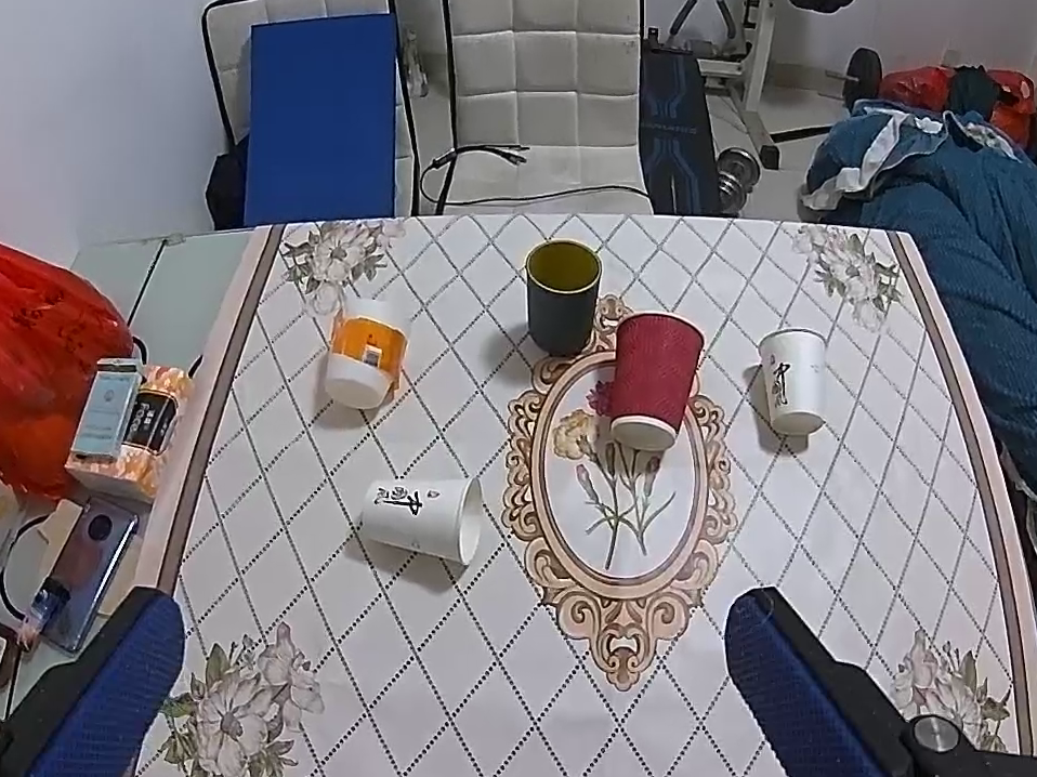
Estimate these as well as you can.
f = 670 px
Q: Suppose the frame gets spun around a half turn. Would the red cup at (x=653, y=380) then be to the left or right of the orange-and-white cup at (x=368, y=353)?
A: left
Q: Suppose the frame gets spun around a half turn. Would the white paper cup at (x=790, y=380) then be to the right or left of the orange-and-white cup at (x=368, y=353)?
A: left
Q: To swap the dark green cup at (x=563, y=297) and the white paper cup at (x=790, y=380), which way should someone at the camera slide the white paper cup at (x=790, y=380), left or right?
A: left
